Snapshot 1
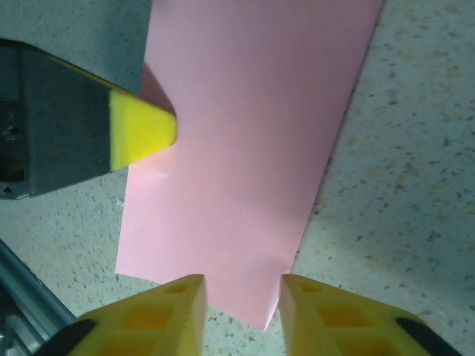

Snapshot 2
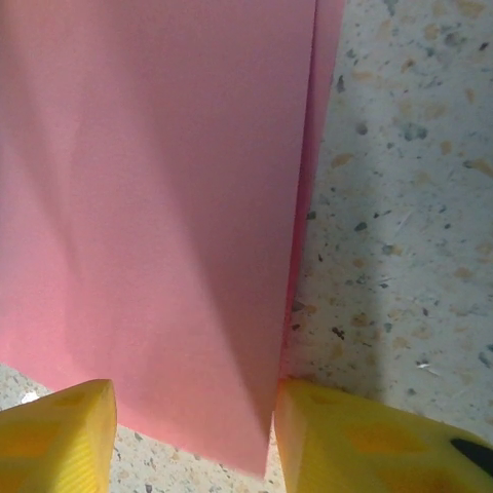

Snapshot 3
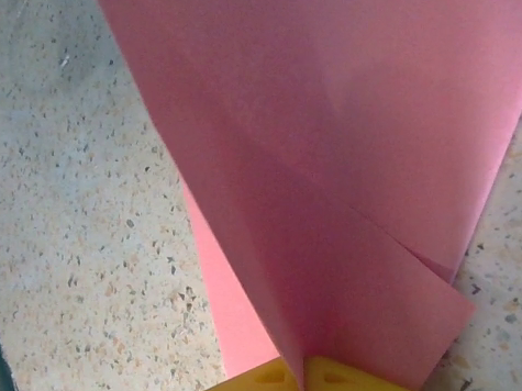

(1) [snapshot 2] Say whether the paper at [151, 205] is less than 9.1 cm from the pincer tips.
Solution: yes
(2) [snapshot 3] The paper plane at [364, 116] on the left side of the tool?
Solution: no
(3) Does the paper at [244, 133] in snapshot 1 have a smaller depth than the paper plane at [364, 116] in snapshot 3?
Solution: no
